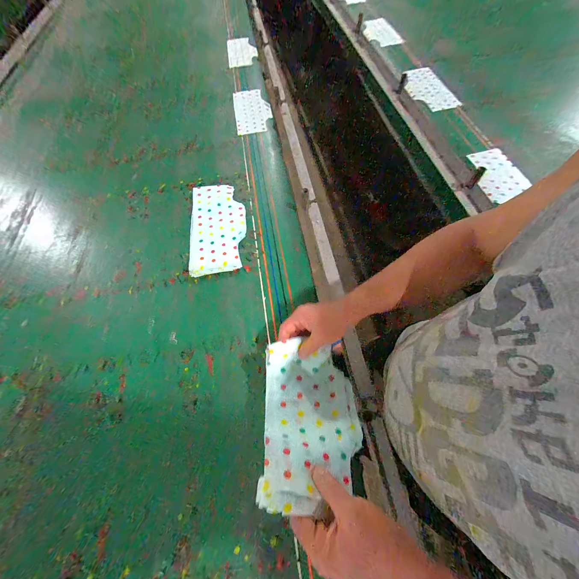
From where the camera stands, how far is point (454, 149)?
791 mm

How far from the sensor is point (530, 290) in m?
0.208

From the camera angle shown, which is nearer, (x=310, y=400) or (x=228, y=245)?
(x=310, y=400)

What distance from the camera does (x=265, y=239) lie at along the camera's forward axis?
0.665m

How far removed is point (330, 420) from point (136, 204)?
0.784 metres

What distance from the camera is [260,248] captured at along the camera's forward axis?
643 millimetres

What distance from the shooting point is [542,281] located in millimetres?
200

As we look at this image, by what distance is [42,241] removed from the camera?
28.19 inches

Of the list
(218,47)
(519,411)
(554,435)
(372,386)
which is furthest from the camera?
(218,47)

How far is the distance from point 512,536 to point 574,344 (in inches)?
7.12

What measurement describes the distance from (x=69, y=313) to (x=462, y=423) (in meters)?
0.794

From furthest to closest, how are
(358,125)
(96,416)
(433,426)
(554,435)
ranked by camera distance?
(358,125)
(96,416)
(433,426)
(554,435)

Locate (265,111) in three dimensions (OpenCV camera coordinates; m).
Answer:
(-0.094, -0.688, 0.951)

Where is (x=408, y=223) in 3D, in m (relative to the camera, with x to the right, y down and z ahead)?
(0.419, -0.231, 0.864)

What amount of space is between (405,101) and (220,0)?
3.545 ft

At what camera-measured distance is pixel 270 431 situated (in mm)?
361

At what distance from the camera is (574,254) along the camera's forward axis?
18.3cm

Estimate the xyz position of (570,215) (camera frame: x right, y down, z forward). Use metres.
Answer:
(0.224, -0.059, 0.196)

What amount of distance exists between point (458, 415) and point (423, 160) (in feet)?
2.599

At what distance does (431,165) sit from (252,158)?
0.571m

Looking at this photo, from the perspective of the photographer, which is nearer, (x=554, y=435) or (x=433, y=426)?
(x=554, y=435)

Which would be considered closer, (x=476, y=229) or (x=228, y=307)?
(x=476, y=229)

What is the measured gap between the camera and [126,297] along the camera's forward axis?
0.613 m
